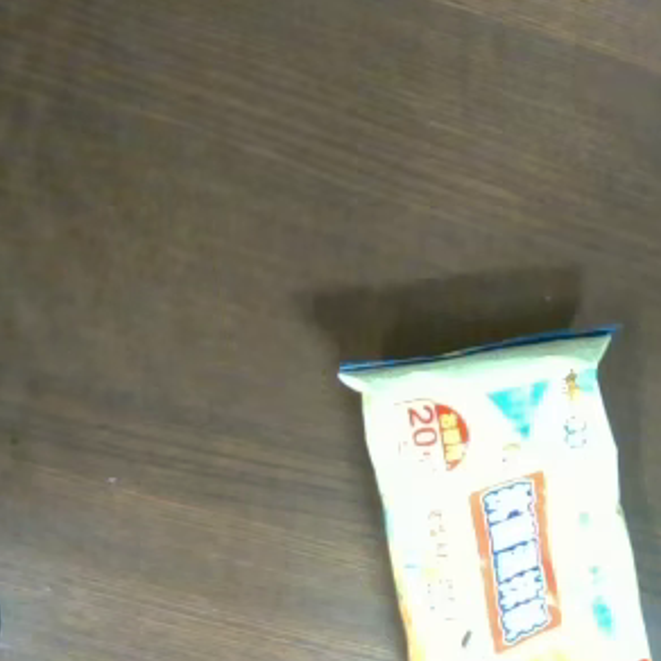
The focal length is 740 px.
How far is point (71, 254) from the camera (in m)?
0.365
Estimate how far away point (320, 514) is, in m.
0.381
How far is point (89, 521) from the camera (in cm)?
37.0
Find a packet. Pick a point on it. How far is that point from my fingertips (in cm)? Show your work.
Where the fingertips would meet: pixel (352, 586), depth ≈ 9.5 cm
Packet: pixel (485, 424), depth ≈ 34.7 cm
Ahead = object depth - fingertip depth = 34.7 - 9.5 = 25.2 cm
Right of the fingertips ≈ 6.0 cm
Down from the fingertips ≈ 1.3 cm
Straight-line distance = √(ahead² + right² + down²) = √(25.2² + 6.0² + 1.3²) = 25.9 cm
